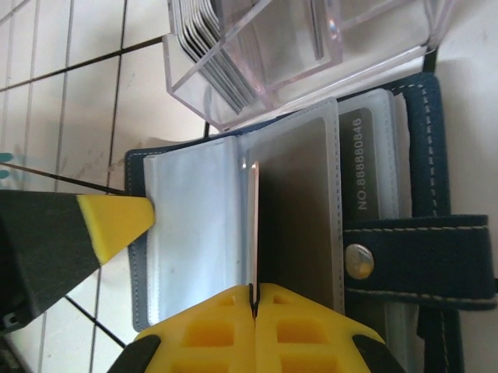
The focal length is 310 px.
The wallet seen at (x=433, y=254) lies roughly 5.0 centimeters from the fingertips.
